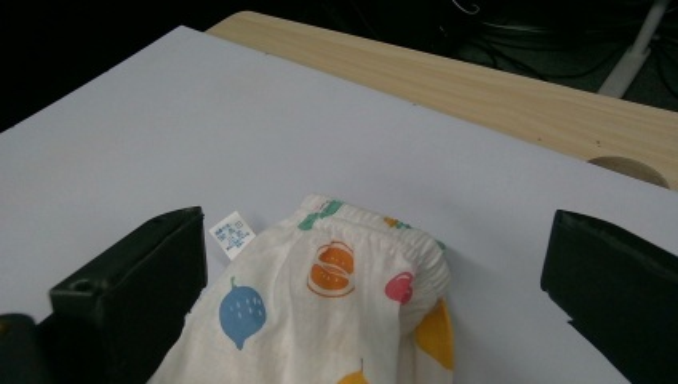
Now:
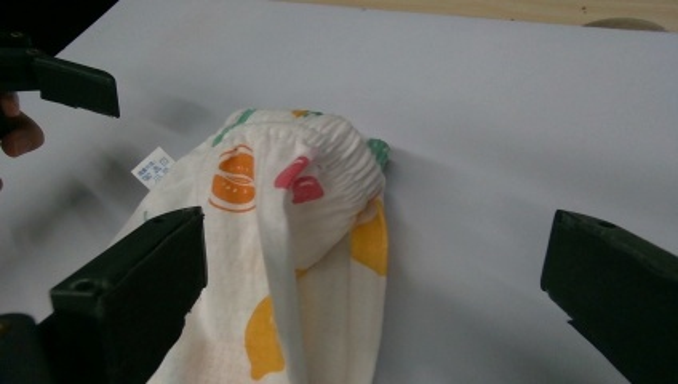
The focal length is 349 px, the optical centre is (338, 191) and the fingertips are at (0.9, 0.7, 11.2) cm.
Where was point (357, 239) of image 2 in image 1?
[425, 332]
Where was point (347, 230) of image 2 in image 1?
[418, 323]
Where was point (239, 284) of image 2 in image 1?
[324, 360]
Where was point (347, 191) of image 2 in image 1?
[427, 294]
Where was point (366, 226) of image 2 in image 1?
[433, 322]
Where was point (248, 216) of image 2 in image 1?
[337, 302]
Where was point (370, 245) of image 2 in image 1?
[436, 339]
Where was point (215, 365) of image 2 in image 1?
out of view
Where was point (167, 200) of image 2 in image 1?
[254, 270]
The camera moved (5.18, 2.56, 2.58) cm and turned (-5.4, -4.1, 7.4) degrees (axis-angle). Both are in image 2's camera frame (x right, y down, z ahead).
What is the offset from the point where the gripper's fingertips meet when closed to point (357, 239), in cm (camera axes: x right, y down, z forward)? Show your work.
In image 1: (425, 332)
Lens distortion: small
Without the rotation = (425, 332) rotated by (5.4, 4.1, -7.4) degrees = (464, 284)
Disparity in x = 464 − 357 = 107 px
Pixels from centre = 464 − 338 = 126 px
Depth = (focal length × move right − pixels from centre × move ahead) ÷ disparity = (349 × 5.18 − 126 × 2.58) ÷ 107 = (1807.82 − 325.08) ÷ 107 = 1482.74 ÷ 107 = 13.9 cm
Right of the camera = (x − centre x) × depth ÷ focal length = (357 − 338) × 13.9 ÷ 349 = 0.8 cm
Down from the camera = (y − centre y) × depth ÷ focal length = (239 − 191) × 13.9 ÷ 349 = 1.9 cm
Offset = (right, down, depth) − fingertips = (0.8, 1.9, 13.9) − (0.9, 0.7, 11.2) = (-0.1, 1.2, 2.7) cm
Between the fingers? no
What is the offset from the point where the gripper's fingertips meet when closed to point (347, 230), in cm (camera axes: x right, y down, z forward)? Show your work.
In image 1: (418, 323)
Lens distortion: small
Without the rotation = (418, 323) rotated by (5.4, 4.1, -7.4) degrees = (456, 276)
Disparity in x = 456 − 347 = 109 px
Pixels from centre = 456 − 338 = 118 px
Depth = (focal length × move right − pixels from centre × move ahead) ÷ disparity = (349 × 5.18 − 118 × 2.58) ÷ 109 = (1807.82 − 304.44) ÷ 109 = 1503.38 ÷ 109 = 13.8 cm
Right of the camera = (x − centre x) × depth ÷ focal length = (347 − 338) × 13.8 ÷ 349 = 0.4 cm
Down from the camera = (y − centre y) × depth ÷ focal length = (230 − 191) × 13.8 ÷ 349 = 1.5 cm
Offset = (right, down, depth) − fingertips = (0.4, 1.5, 13.8) − (0.9, 0.7, 11.2) = (-0.5, 0.8, 2.6) cm
Between the fingers? no
